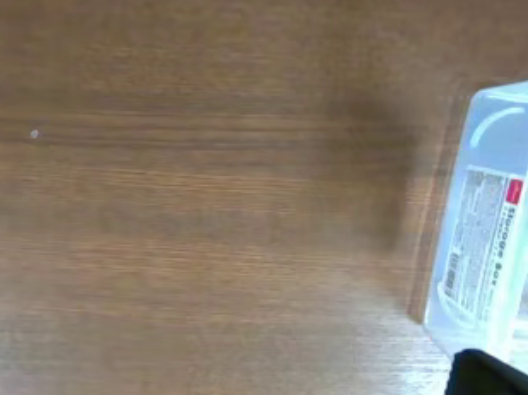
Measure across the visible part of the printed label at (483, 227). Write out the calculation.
True size ≈ 7.7 cm
Edge pixels: (466, 312), (496, 171)
Apparent size = sqrt((496 - 466)^2 + (312 - 171)^2) = 144 px
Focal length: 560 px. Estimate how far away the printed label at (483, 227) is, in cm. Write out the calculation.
Depth = focal length * true size / apparent size = 560 * 7.7 / 144 = 29.9 cm
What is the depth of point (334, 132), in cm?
34.9
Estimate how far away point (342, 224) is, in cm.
35.7
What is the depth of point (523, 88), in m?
0.287
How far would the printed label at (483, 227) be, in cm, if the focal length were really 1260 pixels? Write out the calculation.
Depth = focal length * true size / apparent size = 1260 * 7.7 / 144 = 67.4 cm
